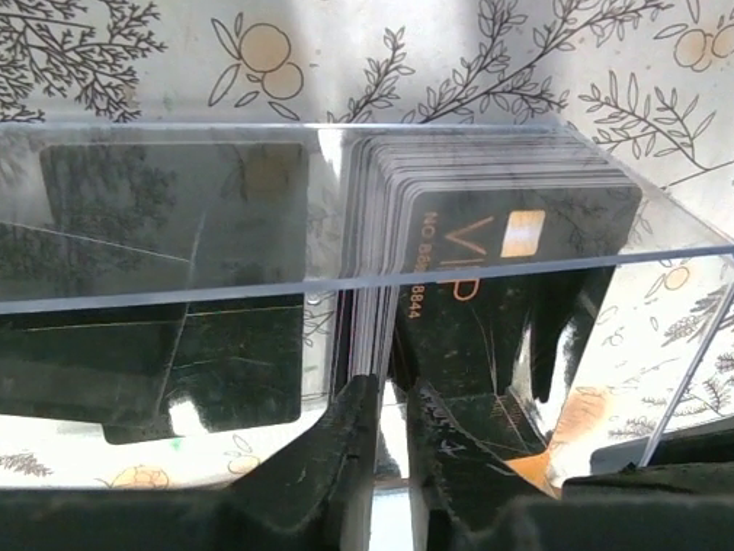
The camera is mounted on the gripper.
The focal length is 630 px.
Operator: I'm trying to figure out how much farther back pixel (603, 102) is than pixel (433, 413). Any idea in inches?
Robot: By about 1.7 in.
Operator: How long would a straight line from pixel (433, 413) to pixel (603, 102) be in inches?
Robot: Around 3.7 in, point to point.
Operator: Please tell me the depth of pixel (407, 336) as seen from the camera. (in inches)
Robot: Pixel (407, 336) sits about 5.6 in away.
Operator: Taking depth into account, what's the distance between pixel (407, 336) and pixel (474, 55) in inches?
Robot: About 2.6 in apart.
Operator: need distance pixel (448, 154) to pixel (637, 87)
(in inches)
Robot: Around 2.2 in.
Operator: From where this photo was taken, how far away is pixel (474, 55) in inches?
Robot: Roughly 5.6 in.
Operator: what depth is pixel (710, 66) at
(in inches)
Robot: It's about 6.3 in away.
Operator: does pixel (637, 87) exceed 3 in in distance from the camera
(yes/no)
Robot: yes
